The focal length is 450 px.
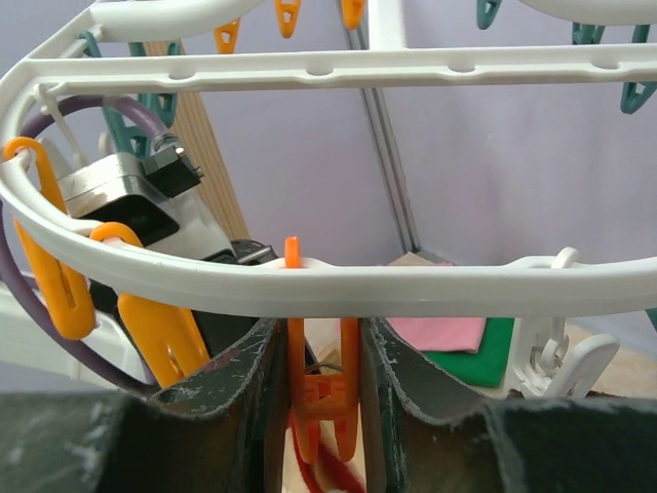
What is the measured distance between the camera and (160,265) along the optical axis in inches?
4.59

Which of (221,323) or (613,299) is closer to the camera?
(613,299)

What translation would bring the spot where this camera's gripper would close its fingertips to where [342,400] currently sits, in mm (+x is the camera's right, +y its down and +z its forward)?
(4, 22, -24)

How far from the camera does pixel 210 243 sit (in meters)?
0.222

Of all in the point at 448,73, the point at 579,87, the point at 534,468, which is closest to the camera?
the point at 534,468

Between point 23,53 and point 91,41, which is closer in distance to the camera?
point 91,41

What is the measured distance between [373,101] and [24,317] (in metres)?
0.684

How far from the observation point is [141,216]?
19.2cm

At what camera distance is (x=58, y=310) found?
0.520ft

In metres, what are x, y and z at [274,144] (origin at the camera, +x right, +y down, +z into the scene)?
(-0.094, -0.178, 0.777)

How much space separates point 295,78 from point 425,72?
5.7 centimetres

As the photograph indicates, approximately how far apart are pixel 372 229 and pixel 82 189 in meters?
0.767

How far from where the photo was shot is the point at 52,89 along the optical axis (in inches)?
7.81

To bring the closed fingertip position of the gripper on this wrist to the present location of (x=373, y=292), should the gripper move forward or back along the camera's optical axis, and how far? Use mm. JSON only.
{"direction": "back", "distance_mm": 37}

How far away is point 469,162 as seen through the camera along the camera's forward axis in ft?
2.339

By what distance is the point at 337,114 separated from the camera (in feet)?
2.679

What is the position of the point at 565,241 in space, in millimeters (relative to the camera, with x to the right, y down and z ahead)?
(333, -7, 614)

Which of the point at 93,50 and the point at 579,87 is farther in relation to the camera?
the point at 579,87

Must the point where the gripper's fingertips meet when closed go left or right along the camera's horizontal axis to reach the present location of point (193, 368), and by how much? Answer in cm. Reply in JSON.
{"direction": "left", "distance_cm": 4.5}

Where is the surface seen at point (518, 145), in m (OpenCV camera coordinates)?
(0.268, -0.142, 0.616)

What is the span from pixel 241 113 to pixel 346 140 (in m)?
0.206

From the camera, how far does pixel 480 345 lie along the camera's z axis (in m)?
0.603

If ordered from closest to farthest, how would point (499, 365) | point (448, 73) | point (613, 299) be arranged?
point (613, 299) < point (448, 73) < point (499, 365)

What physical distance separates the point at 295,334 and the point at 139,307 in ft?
0.167

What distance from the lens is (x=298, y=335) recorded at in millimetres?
121

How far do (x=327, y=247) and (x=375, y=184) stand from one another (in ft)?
0.521

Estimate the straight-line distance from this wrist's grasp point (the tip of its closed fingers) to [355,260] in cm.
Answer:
78.1
